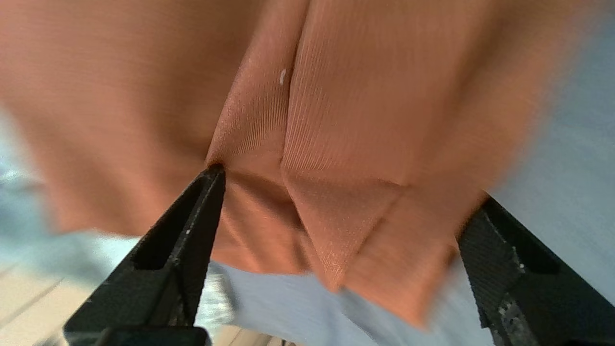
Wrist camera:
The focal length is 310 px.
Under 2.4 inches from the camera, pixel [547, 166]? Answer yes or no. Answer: no
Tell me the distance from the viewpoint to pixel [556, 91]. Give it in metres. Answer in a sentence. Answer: Pixel [556, 91] lies at roughly 0.099 metres from the camera.
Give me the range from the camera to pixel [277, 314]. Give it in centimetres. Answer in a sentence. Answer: From the lens, pixel [277, 314] is about 30.4 centimetres away.
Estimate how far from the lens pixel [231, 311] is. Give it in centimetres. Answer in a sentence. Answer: Pixel [231, 311] lies at roughly 34.4 centimetres from the camera.
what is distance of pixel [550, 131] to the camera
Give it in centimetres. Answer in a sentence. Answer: The z-distance from the camera to pixel [550, 131] is 10.5 centimetres.
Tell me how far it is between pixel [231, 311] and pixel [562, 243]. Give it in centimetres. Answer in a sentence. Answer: The distance from pixel [231, 311] to pixel [562, 243] is 31.6 centimetres.
